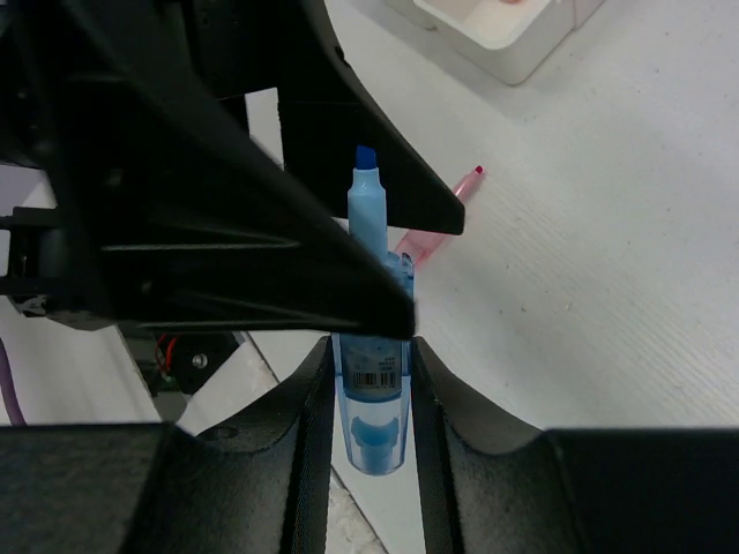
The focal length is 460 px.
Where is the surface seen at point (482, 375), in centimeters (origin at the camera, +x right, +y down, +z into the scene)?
(7.2, 6.4, 31.8)

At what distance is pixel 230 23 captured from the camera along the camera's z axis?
14.8 centimetres

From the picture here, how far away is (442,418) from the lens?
8.4 cm

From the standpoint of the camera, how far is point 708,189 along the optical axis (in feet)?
0.93

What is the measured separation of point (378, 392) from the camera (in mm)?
137

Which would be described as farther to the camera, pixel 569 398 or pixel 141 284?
pixel 569 398

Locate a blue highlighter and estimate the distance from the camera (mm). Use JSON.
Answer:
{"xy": [367, 219], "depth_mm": 124}

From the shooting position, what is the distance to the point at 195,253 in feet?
0.37

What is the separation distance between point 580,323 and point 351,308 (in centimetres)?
23.2

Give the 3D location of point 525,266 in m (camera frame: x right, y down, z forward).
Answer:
(0.104, -0.013, 0.320)

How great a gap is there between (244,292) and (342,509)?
10.78 inches

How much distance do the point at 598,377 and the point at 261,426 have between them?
265 millimetres

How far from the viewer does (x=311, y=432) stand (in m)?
0.08

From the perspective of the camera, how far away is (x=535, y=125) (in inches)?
13.28

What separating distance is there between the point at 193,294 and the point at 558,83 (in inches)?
12.64

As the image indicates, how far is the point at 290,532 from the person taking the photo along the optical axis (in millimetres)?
66

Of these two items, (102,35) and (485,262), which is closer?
(102,35)
